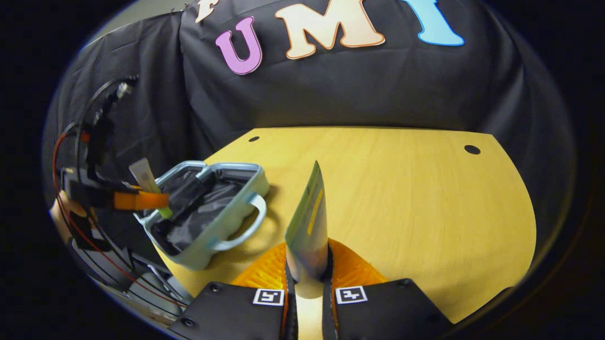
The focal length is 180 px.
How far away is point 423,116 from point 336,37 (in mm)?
454

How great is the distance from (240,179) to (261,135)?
0.438 metres

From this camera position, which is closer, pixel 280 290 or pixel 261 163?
pixel 280 290

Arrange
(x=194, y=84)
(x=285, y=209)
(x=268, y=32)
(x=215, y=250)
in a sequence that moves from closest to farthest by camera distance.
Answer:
(x=215, y=250) < (x=285, y=209) < (x=268, y=32) < (x=194, y=84)

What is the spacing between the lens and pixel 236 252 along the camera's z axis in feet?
1.044

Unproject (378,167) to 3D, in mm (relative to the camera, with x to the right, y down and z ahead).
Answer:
(195, -5, 427)

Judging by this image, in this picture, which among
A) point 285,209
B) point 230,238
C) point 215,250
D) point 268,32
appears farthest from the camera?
point 268,32

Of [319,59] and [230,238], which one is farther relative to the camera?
[319,59]

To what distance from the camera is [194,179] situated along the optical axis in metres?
0.471

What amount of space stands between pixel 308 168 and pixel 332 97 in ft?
1.127

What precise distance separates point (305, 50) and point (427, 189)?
2.132ft

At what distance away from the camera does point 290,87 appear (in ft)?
2.178

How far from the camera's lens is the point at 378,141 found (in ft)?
1.767

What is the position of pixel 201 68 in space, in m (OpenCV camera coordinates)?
(-0.599, -0.658, 0.749)

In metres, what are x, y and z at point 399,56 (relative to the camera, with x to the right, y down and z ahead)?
(0.325, -0.430, 0.413)

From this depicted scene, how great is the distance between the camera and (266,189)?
0.437 metres

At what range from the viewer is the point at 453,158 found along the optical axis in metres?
0.368

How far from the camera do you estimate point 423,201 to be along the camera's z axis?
0.988 ft

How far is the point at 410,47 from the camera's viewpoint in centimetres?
37.2

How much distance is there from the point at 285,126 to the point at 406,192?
2.124ft

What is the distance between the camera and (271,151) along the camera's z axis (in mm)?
669

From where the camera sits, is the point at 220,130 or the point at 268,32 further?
the point at 220,130

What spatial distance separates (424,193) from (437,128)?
401 mm
